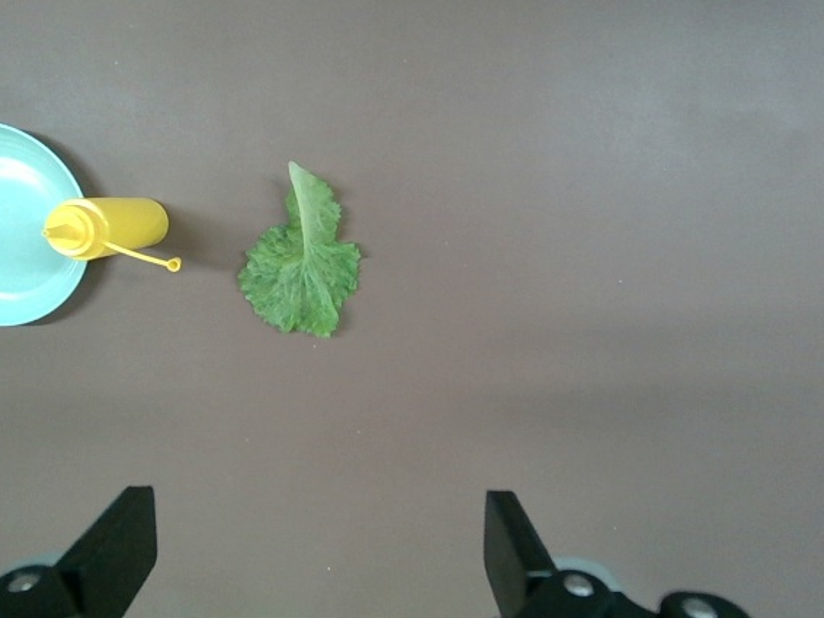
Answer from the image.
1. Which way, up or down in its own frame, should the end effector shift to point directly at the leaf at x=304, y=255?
Move up.
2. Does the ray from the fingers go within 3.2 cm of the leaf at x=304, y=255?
no
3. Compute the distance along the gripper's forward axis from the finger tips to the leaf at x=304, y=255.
Still 15.7 in.
